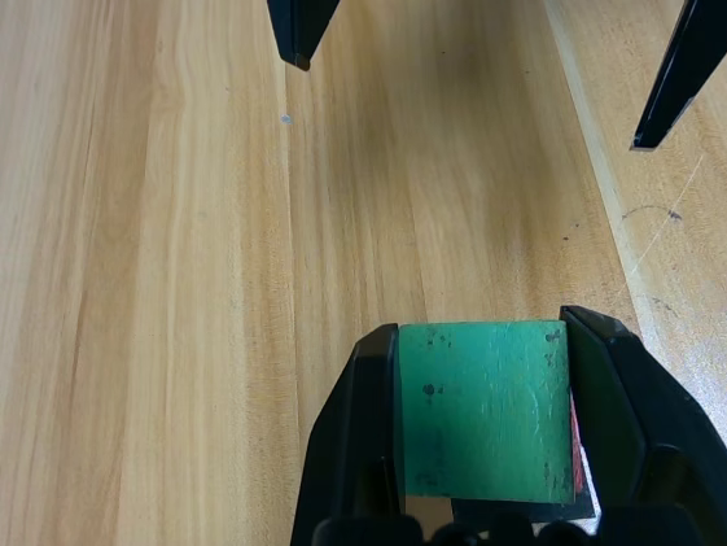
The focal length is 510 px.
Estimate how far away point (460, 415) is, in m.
0.123
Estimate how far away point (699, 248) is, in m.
0.206
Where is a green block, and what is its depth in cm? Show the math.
Location: (485, 388)
Edges: (483, 324), (488, 499)
Size in the image = sqrt((488 - 483)^2 + (499 - 324)^2) = 175 px
Real size ≈ 4.2 cm
Depth = focal length * real size / size in the image = 510 * 4.2 / 175 = 12.2 cm
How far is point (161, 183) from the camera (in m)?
0.260
